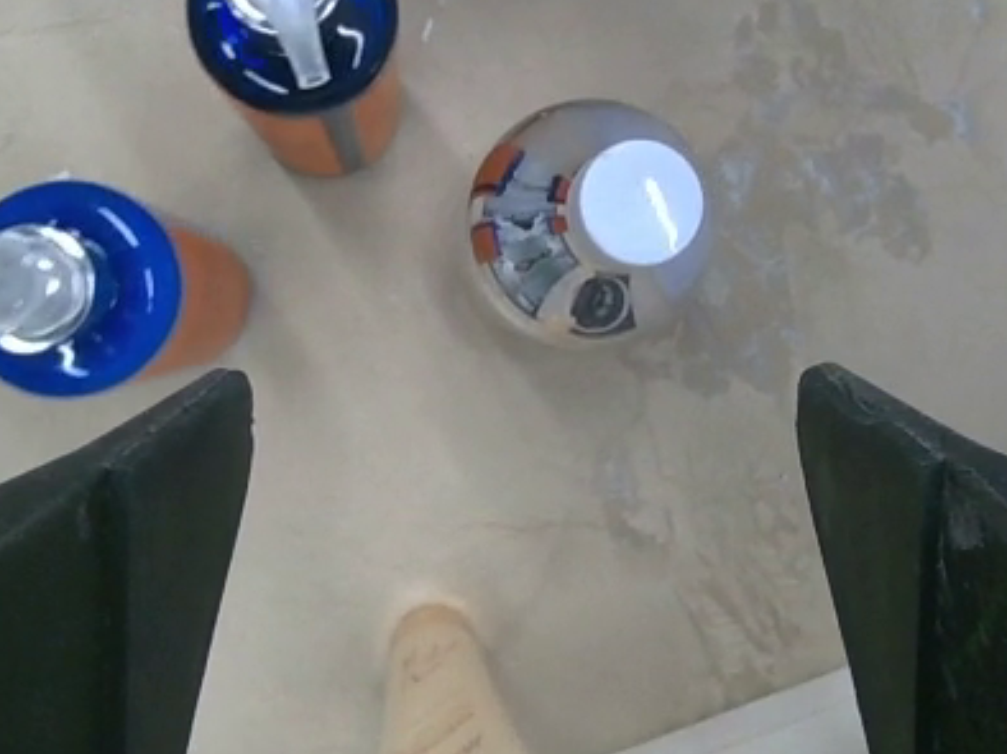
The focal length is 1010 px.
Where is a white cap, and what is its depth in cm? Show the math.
Location: (642, 205)
Endpoints: (576, 203), (704, 203)
Size in pixels = 704 - 576 = 128 px
Actual size: about 3.0 cm
Depth = focal length * actual size / size in pixels = 1010 * 3.0 / 128 = 23.7 cm
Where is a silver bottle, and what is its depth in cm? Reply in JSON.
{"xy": [591, 226], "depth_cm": 23.6}
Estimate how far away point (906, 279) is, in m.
0.424
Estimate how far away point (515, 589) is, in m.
0.397
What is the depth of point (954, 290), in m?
0.427
